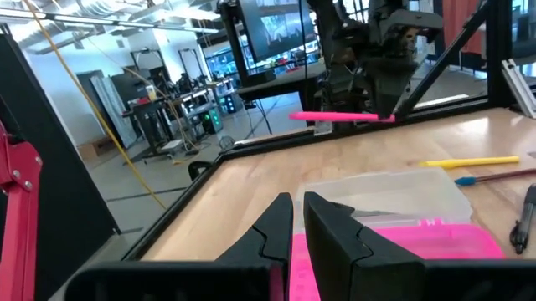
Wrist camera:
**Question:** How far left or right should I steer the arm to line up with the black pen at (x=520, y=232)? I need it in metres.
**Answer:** Probably 0.262 metres to the right.

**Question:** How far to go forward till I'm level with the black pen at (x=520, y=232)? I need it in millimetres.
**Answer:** 150 millimetres from the fingertips.

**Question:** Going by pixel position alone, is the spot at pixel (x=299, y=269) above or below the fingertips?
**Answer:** In the photo, the spot at pixel (x=299, y=269) is below the fingertips.

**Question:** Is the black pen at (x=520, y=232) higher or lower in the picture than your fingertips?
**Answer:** In the picture, the black pen at (x=520, y=232) appears lower than the fingertips.

